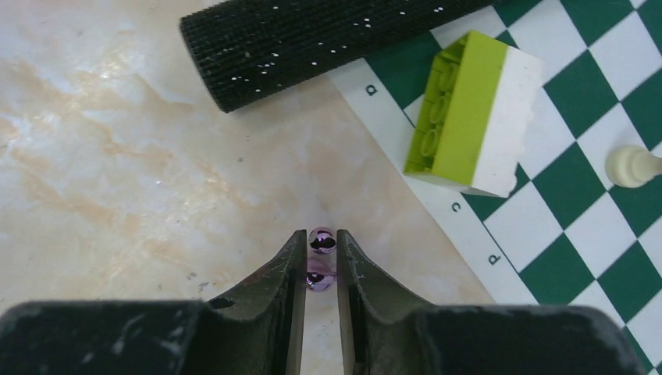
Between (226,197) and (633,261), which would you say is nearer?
(226,197)

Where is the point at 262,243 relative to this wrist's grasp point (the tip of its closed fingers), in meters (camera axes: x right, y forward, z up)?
(-0.029, 0.013, -0.005)

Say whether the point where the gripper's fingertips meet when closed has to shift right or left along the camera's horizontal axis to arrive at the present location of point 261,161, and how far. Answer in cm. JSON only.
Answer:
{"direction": "left", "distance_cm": 2.9}

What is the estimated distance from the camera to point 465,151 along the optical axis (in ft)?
0.470

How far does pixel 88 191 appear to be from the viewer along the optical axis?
14.7 cm

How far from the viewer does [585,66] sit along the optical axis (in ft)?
0.620

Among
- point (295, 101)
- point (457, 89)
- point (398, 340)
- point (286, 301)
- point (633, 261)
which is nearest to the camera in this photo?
point (398, 340)

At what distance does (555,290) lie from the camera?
0.192 meters

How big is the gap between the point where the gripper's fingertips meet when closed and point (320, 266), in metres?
0.016

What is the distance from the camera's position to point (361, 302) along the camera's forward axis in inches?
2.83

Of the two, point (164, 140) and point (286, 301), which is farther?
point (164, 140)

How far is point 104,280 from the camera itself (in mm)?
150

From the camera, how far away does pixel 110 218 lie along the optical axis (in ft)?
0.490

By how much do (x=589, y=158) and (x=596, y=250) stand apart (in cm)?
5.4

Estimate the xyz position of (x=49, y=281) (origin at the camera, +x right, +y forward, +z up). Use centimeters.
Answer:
(-12.3, 14.6, -4.0)

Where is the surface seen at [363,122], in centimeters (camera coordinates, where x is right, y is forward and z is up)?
(1.6, 16.7, 3.3)

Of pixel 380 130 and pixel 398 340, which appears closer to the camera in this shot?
pixel 398 340

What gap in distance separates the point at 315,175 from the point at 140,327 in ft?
0.444

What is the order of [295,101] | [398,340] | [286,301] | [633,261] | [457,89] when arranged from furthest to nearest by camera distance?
[633,261] → [295,101] → [457,89] → [286,301] → [398,340]

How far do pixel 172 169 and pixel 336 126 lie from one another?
79 millimetres

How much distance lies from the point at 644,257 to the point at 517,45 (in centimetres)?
15.0

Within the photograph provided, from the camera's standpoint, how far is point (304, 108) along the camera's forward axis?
0.534 feet

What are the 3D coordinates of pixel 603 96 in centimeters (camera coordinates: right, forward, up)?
(15.7, 19.2, 5.4)

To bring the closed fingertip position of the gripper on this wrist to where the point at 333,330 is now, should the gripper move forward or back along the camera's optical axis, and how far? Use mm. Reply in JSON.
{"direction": "forward", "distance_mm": 22}

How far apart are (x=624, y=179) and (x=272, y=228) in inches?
7.79

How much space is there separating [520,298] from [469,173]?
94 millimetres

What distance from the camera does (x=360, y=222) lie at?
6.70 inches
